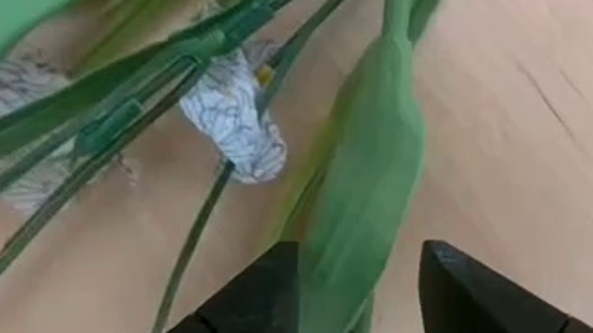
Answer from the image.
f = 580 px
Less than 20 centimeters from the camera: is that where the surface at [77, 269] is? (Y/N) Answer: Y
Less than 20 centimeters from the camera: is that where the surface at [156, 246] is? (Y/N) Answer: Y
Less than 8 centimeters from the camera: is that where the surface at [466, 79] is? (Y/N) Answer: N
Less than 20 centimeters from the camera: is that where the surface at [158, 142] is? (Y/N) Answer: Y
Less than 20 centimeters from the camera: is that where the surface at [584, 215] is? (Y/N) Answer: Y
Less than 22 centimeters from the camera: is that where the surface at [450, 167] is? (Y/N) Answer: Y
